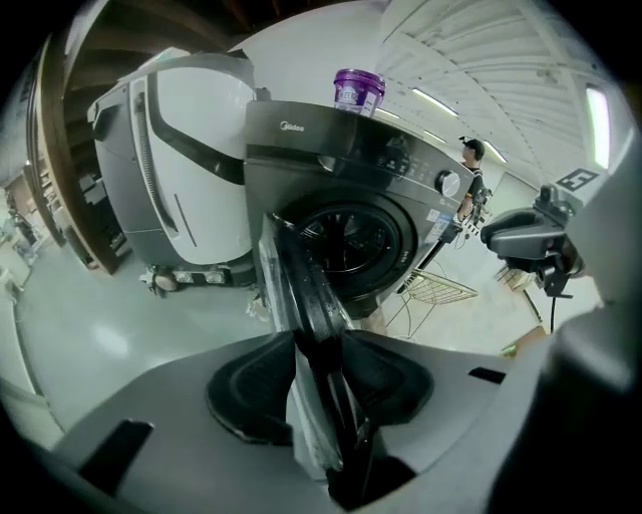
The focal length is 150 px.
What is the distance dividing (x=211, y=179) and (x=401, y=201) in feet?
1.931

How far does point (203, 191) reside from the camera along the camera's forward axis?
431mm

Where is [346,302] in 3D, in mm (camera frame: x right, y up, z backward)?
(147, -210, -692)

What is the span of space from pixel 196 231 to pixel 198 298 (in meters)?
0.459

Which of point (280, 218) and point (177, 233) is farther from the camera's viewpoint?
point (177, 233)

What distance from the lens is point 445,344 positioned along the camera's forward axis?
1.055 meters

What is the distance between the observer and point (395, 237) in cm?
41.9

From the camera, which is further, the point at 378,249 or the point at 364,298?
the point at 364,298

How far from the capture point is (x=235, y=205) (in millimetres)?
536

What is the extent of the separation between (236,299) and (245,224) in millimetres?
443

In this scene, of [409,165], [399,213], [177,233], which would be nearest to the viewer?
[409,165]

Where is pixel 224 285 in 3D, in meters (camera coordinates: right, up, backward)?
(-0.534, -0.160, -0.804)

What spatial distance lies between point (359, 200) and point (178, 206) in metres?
0.611

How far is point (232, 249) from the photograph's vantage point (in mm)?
643

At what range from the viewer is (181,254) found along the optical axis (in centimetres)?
55.2

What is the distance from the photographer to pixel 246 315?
0.746 metres

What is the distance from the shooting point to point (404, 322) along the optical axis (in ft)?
3.820

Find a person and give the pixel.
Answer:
(470,162)
